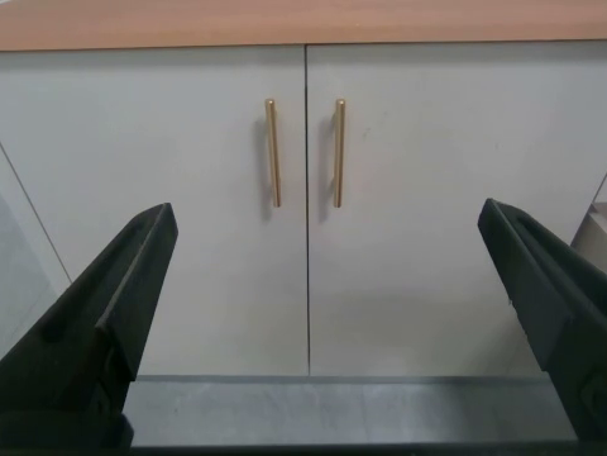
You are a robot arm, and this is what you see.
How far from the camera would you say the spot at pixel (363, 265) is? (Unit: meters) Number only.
0.654
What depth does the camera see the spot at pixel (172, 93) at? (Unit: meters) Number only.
0.480
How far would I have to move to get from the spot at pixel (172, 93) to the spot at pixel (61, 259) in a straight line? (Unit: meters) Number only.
0.359
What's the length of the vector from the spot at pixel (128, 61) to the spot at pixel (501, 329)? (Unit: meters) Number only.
0.734
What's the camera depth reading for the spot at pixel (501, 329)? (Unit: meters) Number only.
0.753
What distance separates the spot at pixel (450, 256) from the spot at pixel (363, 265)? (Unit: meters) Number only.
0.135
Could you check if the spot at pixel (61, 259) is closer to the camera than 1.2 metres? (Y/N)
Y
